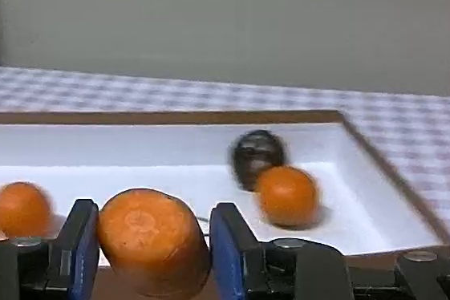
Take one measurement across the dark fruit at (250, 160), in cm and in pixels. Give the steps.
Real span ~ 4.3 cm
Endpoints: (234, 174), (279, 136)
Span in pixels = sqrt((279 - 234)**2 + (174 - 136)**2) = 59 px
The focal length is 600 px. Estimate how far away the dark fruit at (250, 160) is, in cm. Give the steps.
Distance from the camera = focal length * real span / span in pixels = 600 * 4.3 / 59 = 43.7 cm
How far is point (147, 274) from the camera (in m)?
0.135
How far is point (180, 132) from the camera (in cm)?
46.6
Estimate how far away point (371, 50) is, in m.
0.688
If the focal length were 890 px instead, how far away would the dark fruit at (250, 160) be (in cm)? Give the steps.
Distance from the camera = focal length * real span / span in pixels = 890 * 4.3 / 59 = 64.9 cm
